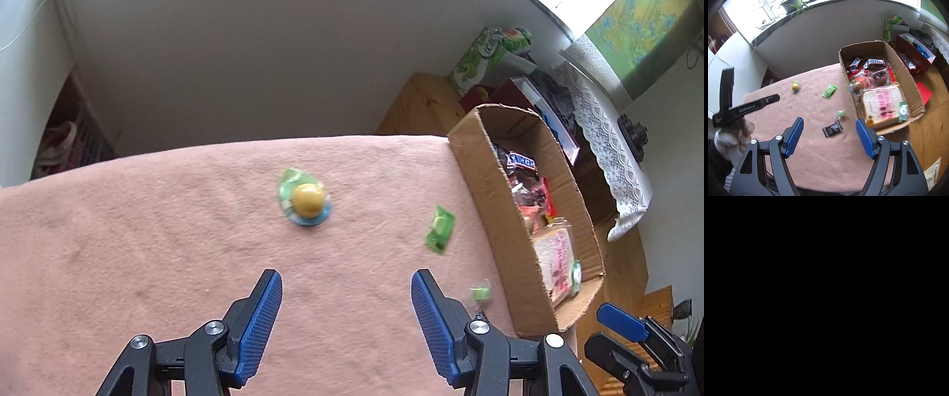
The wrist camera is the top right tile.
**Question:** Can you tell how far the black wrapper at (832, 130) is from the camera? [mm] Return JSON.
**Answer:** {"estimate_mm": 226}

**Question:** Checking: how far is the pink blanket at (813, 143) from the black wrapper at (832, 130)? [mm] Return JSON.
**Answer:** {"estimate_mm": 68}

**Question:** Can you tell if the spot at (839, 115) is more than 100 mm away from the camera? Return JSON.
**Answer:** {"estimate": true}

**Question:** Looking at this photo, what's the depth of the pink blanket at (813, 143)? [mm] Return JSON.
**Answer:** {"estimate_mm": 230}

